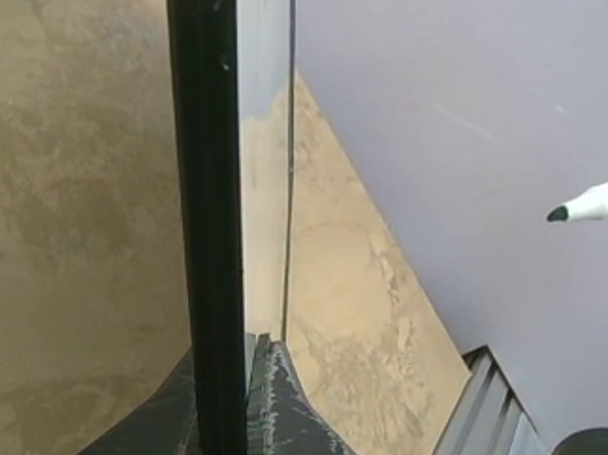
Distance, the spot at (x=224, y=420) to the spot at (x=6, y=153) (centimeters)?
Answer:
around 26.7 cm
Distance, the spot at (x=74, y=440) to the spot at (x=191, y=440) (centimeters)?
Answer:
around 20.9 cm
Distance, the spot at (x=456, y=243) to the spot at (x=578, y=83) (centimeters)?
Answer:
around 17.3 cm
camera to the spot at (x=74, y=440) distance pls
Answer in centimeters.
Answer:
around 27.6 cm
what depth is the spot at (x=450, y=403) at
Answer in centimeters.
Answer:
around 58.2 cm
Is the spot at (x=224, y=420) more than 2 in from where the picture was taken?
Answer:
yes
